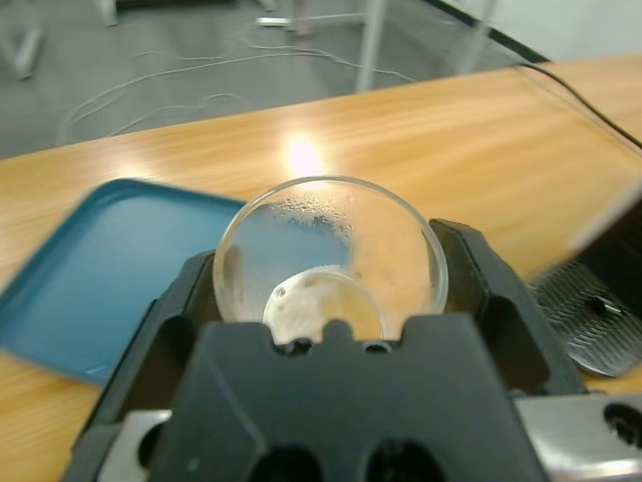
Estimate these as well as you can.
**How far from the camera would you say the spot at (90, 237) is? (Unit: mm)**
249

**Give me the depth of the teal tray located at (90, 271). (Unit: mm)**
231

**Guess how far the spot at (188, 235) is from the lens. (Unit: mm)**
257

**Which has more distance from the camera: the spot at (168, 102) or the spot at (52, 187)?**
spot at (168, 102)

